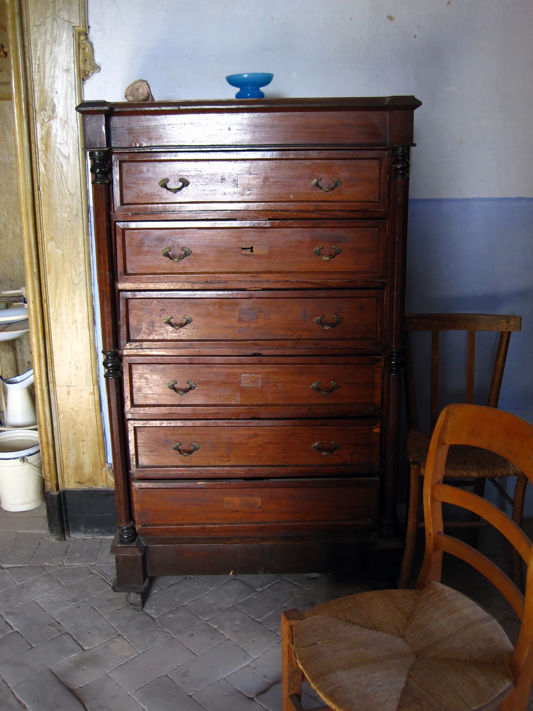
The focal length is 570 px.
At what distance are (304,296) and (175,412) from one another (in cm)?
68

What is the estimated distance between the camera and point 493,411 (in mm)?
1430

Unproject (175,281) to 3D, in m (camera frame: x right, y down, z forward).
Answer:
(-0.34, -0.28, 2.14)

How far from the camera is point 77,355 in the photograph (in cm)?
281

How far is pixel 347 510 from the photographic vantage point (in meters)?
2.35

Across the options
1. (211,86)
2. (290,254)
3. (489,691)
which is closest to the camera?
(489,691)

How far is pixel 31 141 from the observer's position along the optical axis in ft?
8.51

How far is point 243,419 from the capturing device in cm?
226

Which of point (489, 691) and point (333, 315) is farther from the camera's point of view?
point (333, 315)

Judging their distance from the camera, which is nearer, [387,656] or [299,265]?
[387,656]

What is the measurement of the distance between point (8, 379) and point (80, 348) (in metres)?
0.78

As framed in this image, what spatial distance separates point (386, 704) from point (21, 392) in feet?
9.03

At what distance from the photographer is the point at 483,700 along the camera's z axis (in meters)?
1.20

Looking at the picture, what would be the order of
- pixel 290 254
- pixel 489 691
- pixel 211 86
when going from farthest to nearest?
pixel 211 86, pixel 290 254, pixel 489 691

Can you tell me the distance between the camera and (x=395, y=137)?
79.7 inches

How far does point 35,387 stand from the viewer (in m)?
2.83

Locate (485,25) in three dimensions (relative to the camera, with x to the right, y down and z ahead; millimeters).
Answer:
(972, -1469, 2527)

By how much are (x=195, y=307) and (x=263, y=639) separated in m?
1.30

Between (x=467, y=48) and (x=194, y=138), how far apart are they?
54.6 inches

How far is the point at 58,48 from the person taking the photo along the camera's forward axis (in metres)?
2.51

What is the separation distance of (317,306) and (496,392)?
0.97m

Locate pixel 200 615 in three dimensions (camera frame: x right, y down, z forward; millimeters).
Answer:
(-270, 1060, 2320)

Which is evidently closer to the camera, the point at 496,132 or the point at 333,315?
the point at 333,315
